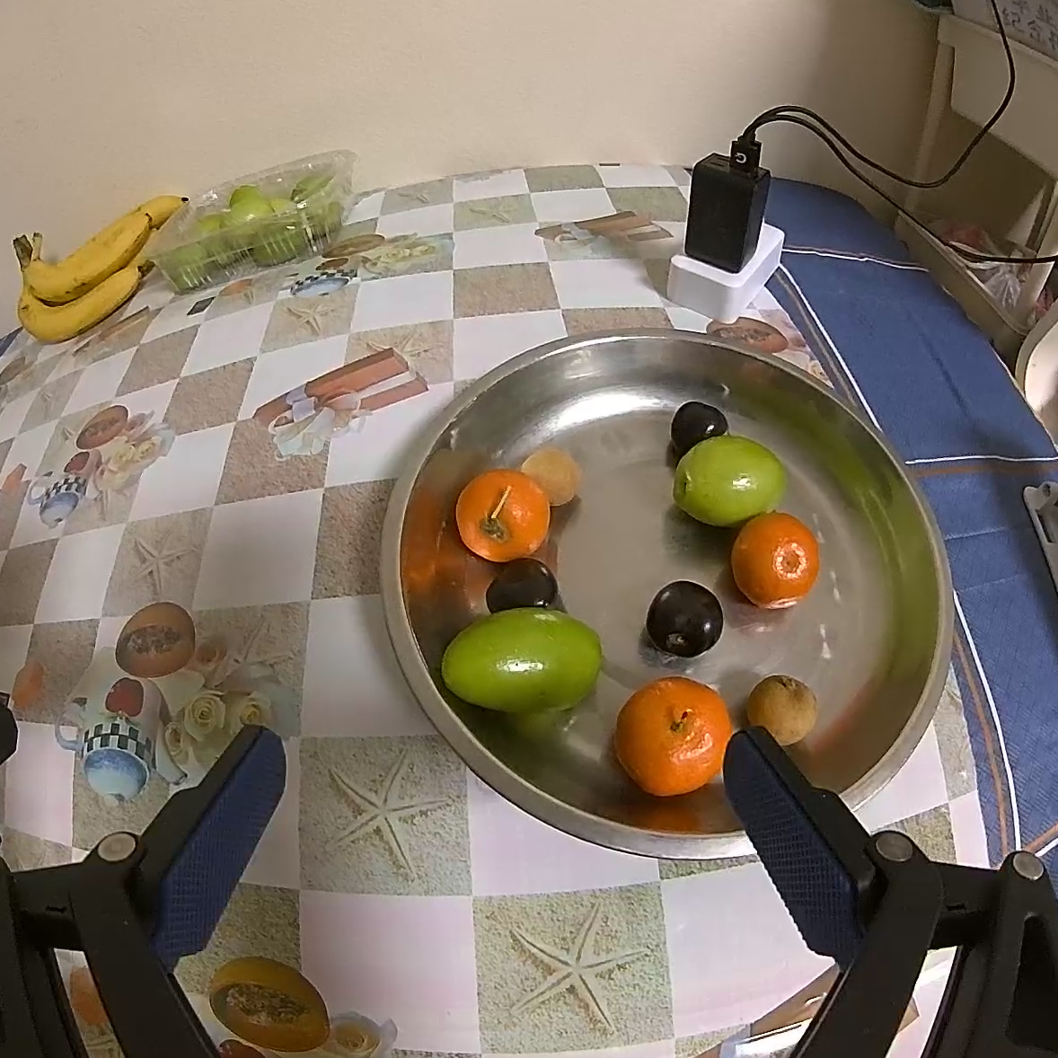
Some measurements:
real length of the green fruit at pixel (520, 658)? In millimeters, please.
Approx. 53 mm
Does the green fruit at pixel (520, 658) measure less than 51 mm from side to side? True or false?
True
